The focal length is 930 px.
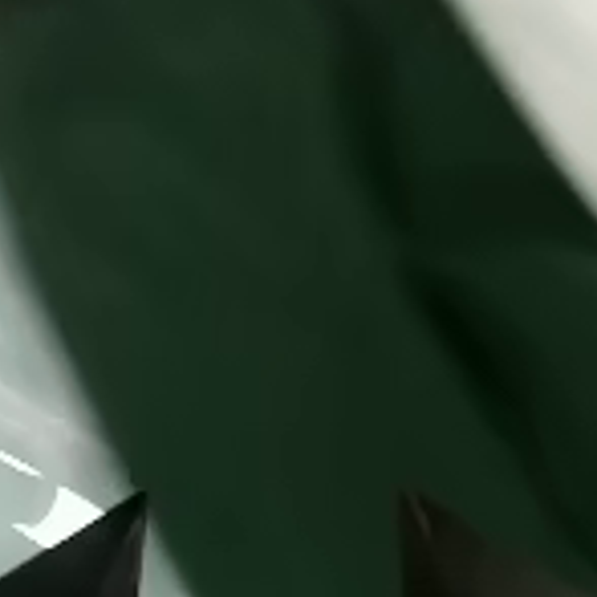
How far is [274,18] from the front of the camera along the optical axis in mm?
323

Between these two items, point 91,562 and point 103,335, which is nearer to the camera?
point 91,562

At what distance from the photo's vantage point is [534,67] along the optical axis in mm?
291

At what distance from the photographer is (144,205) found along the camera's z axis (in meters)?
0.348

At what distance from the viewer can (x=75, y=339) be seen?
0.367m

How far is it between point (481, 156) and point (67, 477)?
20.9 cm

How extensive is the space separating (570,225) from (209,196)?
126 mm

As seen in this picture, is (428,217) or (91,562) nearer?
(91,562)

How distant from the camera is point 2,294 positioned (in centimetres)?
38.0

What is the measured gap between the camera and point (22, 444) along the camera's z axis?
0.385m

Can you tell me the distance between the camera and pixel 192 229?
0.340 metres

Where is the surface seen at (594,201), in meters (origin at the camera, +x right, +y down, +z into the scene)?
(0.090, -0.029, 0.288)

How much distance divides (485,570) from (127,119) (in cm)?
24.6

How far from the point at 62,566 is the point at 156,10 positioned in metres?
0.240

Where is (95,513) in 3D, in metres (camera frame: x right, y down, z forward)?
(-0.083, 0.088, 0.375)

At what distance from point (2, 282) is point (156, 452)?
98mm

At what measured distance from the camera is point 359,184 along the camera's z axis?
1.038ft

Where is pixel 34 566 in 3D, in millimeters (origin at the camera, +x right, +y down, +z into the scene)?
(-43, 44, 150)

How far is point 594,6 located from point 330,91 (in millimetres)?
85

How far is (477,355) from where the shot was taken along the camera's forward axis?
30.5 cm
